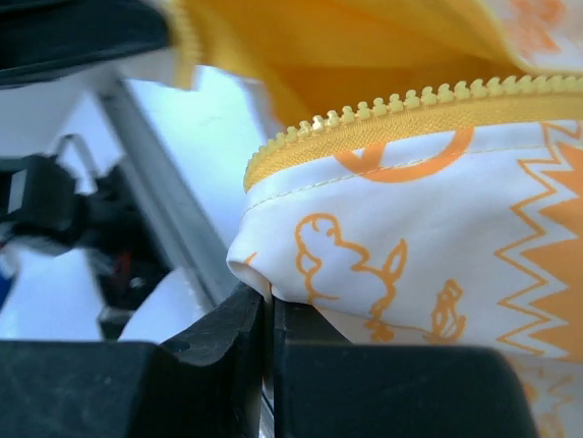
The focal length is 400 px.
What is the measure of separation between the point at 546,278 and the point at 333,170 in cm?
5.6

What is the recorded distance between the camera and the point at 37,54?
0.165 metres

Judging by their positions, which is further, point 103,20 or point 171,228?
point 171,228

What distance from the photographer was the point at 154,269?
1.446 ft

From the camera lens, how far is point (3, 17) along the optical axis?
16.0cm

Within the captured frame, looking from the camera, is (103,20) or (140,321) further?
(140,321)

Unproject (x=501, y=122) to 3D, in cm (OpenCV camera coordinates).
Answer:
(4.5, -2.1, 8.6)

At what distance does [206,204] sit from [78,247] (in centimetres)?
14.7

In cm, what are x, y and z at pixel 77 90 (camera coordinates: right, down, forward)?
(-35.1, -21.1, 64.8)

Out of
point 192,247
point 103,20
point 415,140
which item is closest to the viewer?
point 415,140

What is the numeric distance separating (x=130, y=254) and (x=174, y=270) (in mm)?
88

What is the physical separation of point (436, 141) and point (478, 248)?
0.087ft

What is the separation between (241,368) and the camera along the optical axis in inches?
2.38

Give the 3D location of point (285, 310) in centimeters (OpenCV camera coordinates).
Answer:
(-0.2, 2.2, 9.7)

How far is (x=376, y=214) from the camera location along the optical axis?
9.1 centimetres

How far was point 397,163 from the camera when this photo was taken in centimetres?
9.0

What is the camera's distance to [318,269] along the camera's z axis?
0.094 m

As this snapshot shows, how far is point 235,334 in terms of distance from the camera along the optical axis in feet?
0.270

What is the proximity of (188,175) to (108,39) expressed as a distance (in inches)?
11.48

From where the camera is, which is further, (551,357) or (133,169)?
(133,169)

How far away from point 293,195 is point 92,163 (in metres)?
0.573

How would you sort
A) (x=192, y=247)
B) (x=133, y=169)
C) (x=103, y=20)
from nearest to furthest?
(x=103, y=20) → (x=192, y=247) → (x=133, y=169)

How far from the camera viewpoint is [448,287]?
9.4cm
